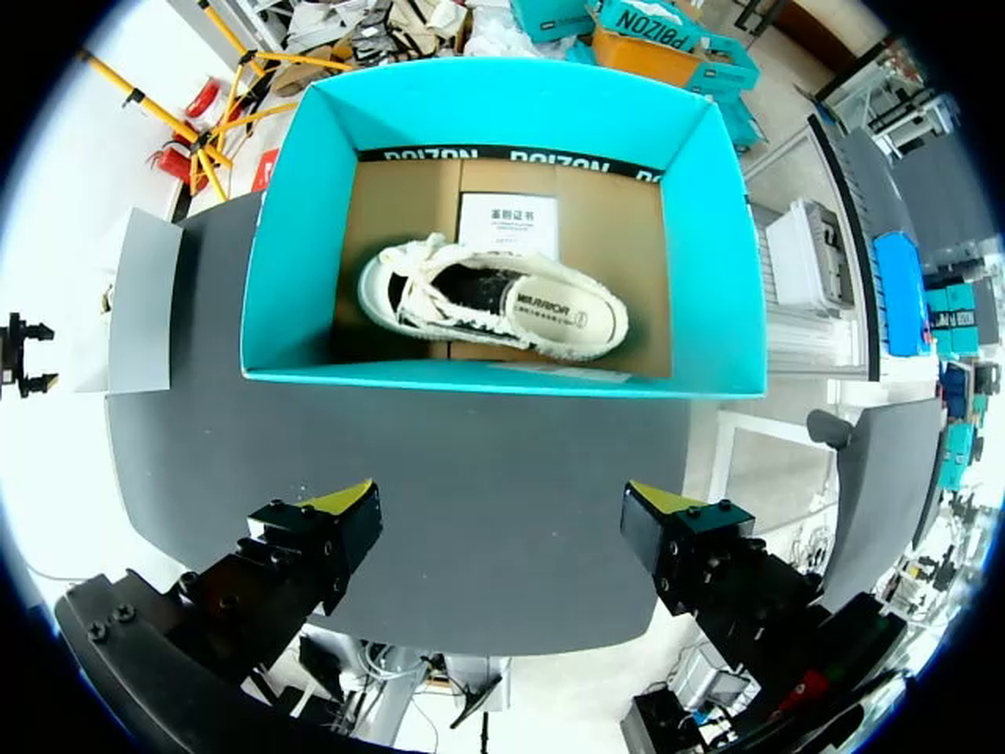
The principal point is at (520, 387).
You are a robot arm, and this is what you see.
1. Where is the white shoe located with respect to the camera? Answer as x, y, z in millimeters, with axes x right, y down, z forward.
(-59, -67, 259)
